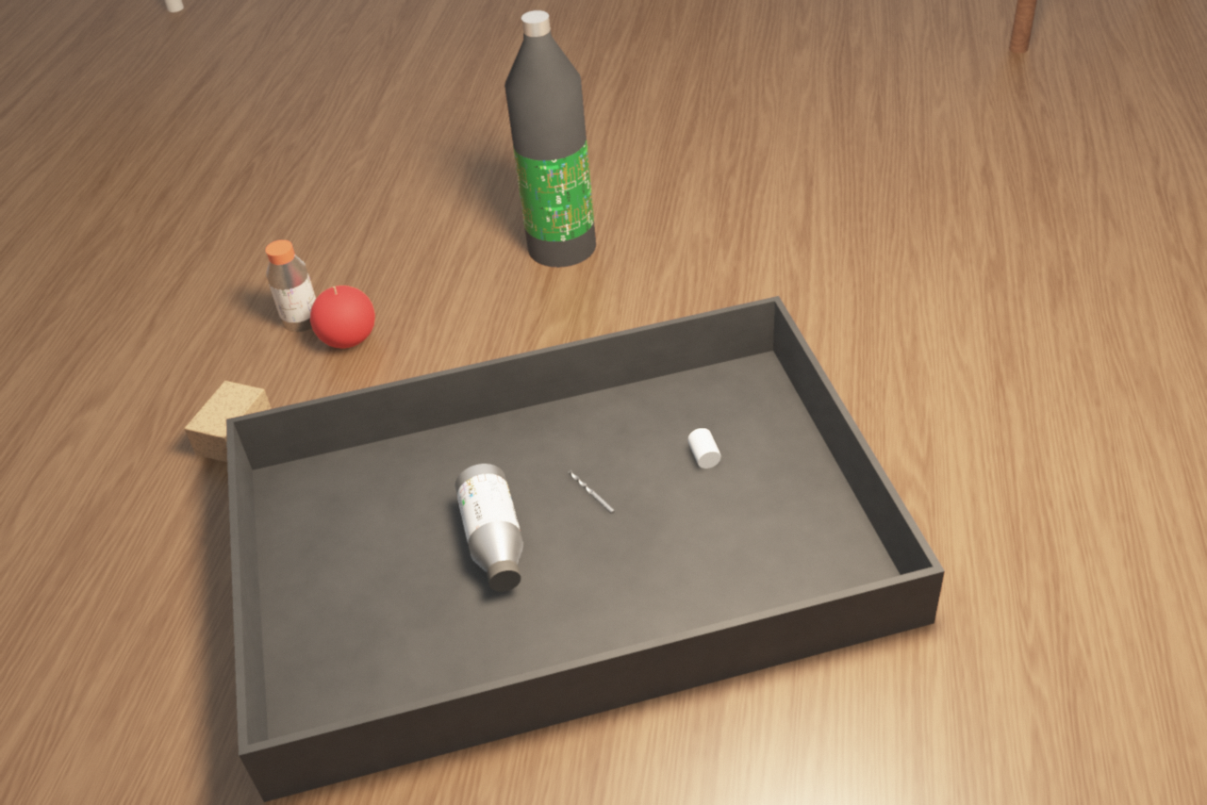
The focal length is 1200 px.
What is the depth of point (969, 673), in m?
1.036
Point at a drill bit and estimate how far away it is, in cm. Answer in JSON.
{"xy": [593, 493], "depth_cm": 120.9}
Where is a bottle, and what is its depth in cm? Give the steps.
Position in the image: (289, 286)
Edge pixels: (276, 241), (305, 330)
Span in the image = √((305 − 276)² + (330 − 241)²) = 94 px
Real span ≈ 11.5 cm
Depth = focal length × real span / span in the image = 1200 × 11.5 / 94 = 146.8 cm
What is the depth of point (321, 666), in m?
1.086
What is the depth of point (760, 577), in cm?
112.3
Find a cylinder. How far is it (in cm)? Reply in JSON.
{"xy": [703, 448], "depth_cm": 121.7}
